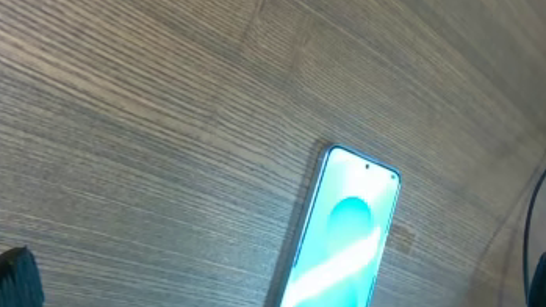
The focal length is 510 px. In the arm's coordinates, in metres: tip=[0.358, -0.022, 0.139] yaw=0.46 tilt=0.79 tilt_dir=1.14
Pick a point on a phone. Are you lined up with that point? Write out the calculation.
Phone: pixel (329, 288)
Going straight down, the gripper lands at: (68, 175)
Gap right in the picture ≈ 0.148 m
Gap up in the picture ≈ -0.080 m
Picture right, in the arm's axes = (cos(yaw), sin(yaw)) = (cos(0.46), sin(0.46)) = (0.896, 0.444)
Picture up, in the arm's axes = (-sin(yaw), cos(yaw)) = (-0.444, 0.896)
Move = gap right · picture right + gap up · picture up = 0.148 · (0.896, 0.444) + (-0.080) · (-0.444, 0.896) = (0.168, -0.006) m
Target = tip + move = (0.358, -0.022) + (0.168, -0.006) = (0.526, -0.028) m
Length of the move = √(0.168² + (-0.006)²) = 0.168 m
Lined up (within 0.02 m)? 0.168 ≥ 0.02, so no
